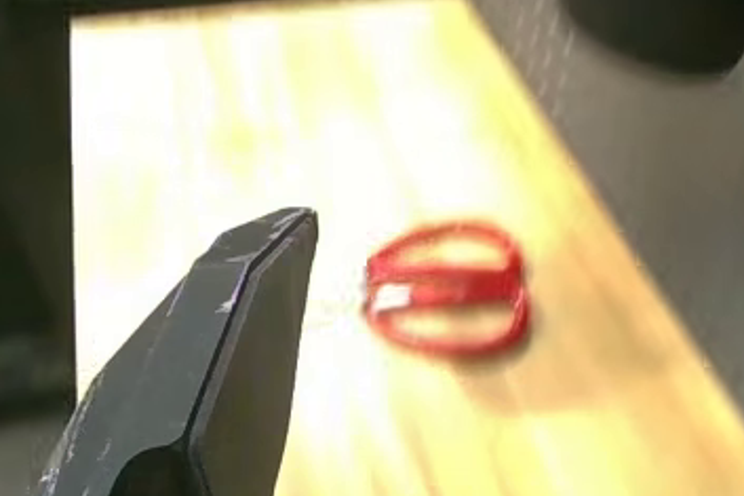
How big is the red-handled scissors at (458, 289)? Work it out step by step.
Physical span: about 8.3 cm
Edges: (365, 289), (525, 289)
Span in the image = 525 - 365 = 160 px
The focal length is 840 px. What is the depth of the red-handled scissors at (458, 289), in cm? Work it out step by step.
Depth = focal length * physical span / span in the image = 840 * 8.3 / 160 = 43.6 cm
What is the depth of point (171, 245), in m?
0.440
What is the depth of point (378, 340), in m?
0.411
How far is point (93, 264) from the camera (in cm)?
42.1
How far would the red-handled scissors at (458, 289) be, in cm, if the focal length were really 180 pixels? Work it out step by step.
Depth = focal length * physical span / span in the image = 180 * 8.3 / 160 = 9.3 cm
